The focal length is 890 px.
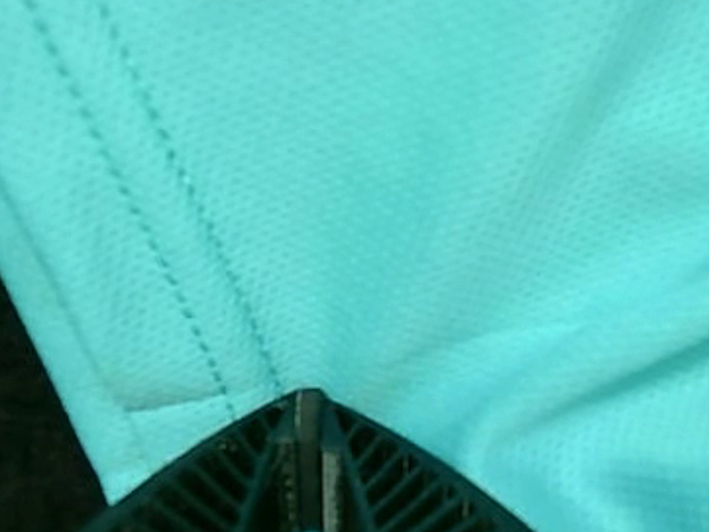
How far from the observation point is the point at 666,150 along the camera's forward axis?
0.108 metres

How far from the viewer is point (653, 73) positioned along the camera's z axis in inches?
4.22

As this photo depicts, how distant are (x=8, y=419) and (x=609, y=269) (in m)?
0.081

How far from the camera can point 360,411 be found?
0.382ft

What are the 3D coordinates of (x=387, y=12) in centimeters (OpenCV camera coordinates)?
(0.4, -3.0, 10.7)

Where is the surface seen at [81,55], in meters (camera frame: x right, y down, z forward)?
(-0.032, -0.025, 0.106)

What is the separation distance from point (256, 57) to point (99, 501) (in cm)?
6.3

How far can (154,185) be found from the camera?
0.109 metres

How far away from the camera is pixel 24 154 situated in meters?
0.107

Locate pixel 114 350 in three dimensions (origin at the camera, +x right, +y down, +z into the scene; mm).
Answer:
(-30, 11, 112)

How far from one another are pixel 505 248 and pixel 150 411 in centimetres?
5.0

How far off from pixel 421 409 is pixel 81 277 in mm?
46

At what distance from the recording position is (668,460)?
114mm

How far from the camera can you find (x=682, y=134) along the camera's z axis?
0.108 m

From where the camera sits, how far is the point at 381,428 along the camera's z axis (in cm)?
11.0

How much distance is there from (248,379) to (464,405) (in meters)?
0.028

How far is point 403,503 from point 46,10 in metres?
0.070

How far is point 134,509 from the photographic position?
0.321ft
